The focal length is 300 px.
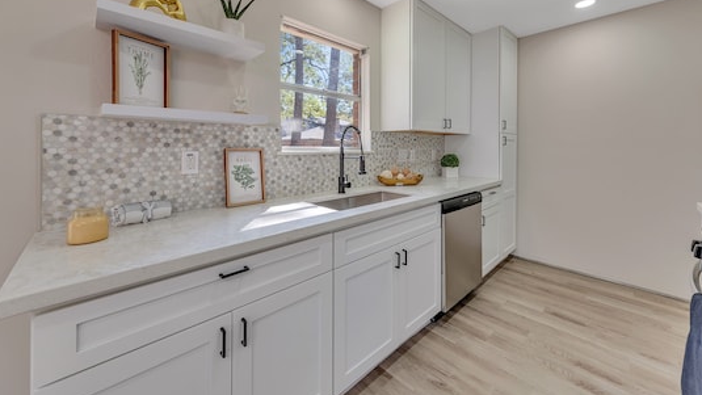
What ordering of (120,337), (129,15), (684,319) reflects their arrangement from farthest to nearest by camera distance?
(684,319), (129,15), (120,337)

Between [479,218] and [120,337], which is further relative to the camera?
[479,218]

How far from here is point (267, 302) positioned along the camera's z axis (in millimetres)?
1126

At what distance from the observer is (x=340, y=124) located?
7.79 ft

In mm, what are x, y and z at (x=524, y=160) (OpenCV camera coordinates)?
(1894, -398, 3148)

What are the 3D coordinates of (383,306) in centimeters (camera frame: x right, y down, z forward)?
(19, 59, 164)

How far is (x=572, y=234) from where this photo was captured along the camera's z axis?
2.85 m

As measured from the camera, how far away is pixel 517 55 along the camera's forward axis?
3.10m

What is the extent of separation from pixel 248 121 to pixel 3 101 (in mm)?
813

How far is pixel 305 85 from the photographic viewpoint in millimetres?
2101

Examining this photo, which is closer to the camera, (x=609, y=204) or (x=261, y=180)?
(x=261, y=180)

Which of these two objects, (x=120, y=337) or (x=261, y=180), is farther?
(x=261, y=180)

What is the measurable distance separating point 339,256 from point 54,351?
0.90 metres

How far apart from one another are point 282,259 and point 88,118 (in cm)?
97

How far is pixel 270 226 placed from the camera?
123cm

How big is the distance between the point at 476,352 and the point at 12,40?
101 inches

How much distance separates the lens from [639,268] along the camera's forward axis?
8.12 feet

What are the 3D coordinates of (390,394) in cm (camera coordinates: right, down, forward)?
(21, 101, 155)

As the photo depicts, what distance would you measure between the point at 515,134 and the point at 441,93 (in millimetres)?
1071

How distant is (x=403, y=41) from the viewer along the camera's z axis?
2.37m

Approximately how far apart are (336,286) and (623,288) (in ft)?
9.14

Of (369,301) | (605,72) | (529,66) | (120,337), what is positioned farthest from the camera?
(529,66)

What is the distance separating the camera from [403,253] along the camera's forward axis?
5.72ft
